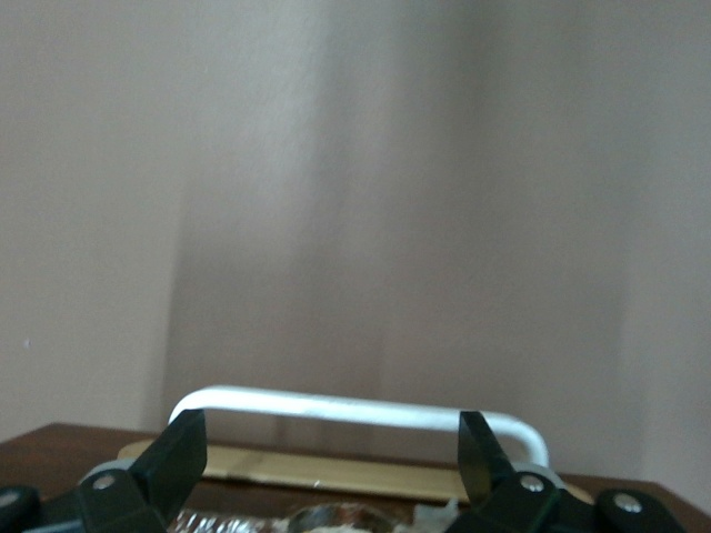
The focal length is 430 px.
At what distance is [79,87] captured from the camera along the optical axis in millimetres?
341

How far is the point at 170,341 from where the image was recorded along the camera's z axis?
338 mm

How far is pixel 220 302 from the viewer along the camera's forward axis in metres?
0.34

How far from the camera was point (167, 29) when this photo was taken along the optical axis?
34.1 cm

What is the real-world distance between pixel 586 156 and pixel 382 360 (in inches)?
8.88

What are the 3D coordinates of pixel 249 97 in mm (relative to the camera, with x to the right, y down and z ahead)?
(-87, -138, 339)

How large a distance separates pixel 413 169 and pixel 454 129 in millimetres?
45

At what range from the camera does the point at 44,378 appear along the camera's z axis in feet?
1.11

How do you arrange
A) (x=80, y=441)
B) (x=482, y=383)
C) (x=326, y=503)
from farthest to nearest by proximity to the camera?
1. (x=482, y=383)
2. (x=80, y=441)
3. (x=326, y=503)

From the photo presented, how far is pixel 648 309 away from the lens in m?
0.33

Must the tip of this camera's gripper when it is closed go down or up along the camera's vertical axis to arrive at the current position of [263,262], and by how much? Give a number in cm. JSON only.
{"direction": "up", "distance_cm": 6.9}

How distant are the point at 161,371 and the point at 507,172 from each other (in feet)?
1.03

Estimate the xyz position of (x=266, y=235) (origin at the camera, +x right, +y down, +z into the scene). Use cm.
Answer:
(-7.3, -2.8, 33.8)

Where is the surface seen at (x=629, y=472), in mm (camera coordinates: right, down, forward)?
(210, 156, 331)

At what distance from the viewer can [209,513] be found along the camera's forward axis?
0.577 feet

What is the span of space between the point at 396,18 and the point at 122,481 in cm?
35.4

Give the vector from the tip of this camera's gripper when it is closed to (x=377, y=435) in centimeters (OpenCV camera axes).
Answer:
(2.4, 6.6, 17.0)

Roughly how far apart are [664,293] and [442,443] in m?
0.21

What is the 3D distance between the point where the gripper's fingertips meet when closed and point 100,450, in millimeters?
146

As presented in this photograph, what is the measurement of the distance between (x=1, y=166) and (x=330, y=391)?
318 mm

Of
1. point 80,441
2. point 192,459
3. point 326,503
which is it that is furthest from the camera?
point 80,441

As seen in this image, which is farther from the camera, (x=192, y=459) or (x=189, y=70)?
(x=189, y=70)

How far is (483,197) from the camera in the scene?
336 mm

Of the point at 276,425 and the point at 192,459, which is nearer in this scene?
the point at 192,459

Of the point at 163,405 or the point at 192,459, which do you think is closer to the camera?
the point at 192,459

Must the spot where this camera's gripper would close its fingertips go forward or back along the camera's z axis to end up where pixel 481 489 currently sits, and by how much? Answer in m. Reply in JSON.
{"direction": "back", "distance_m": 0.045}

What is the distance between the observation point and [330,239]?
0.34 metres
